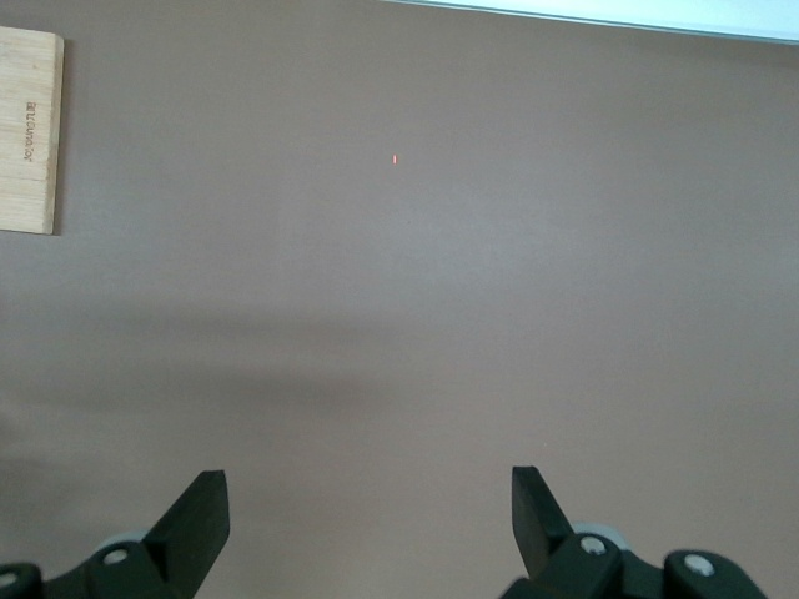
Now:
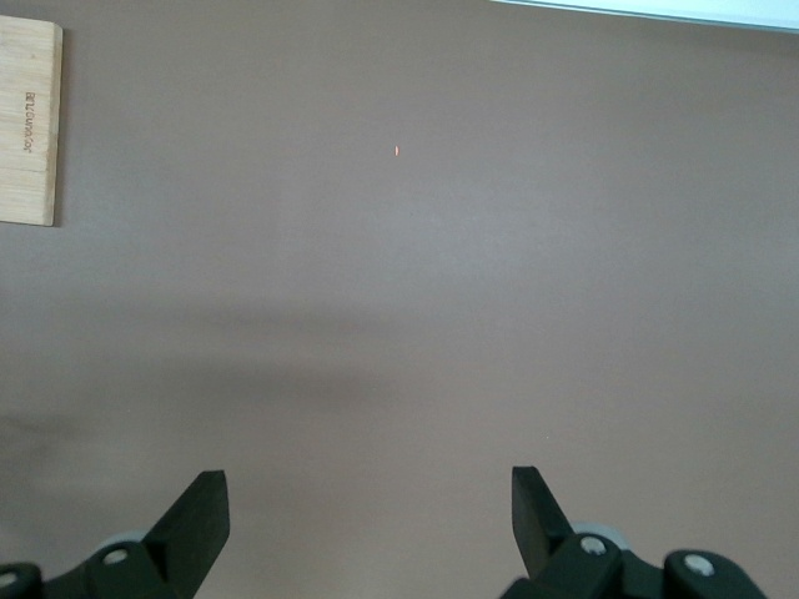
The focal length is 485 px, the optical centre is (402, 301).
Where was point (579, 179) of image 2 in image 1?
[576, 187]
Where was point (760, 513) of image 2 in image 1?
[759, 520]
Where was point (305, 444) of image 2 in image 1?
[303, 452]
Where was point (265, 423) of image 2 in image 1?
[263, 431]
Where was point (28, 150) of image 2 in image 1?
[28, 159]
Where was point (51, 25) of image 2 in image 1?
[53, 36]
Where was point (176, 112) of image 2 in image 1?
[176, 122]
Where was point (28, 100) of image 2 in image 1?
[29, 110]
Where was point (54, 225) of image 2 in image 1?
[54, 233]
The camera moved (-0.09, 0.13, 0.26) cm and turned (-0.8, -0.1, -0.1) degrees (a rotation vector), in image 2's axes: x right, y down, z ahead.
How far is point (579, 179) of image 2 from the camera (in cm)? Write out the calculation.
Same point in image 1: (576, 187)
Lens distortion: small
Corrected for the turn = (576, 187) rotated by (0.8, 0.1, 0.1) degrees = (578, 180)
Disparity in x = 578 - 579 = -1 px, too small to triangulate
Depth by eye ≈ 60.7 cm
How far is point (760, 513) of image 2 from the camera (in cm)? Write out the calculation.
Same point in image 1: (759, 520)
Lens distortion: small
Corrected for the turn = (759, 520) rotated by (0.8, 0.1, 0.1) degrees = (758, 513)
Disparity in x = 758 - 760 = -2 px, too small to triangulate
Depth by eye ≈ 64.1 cm
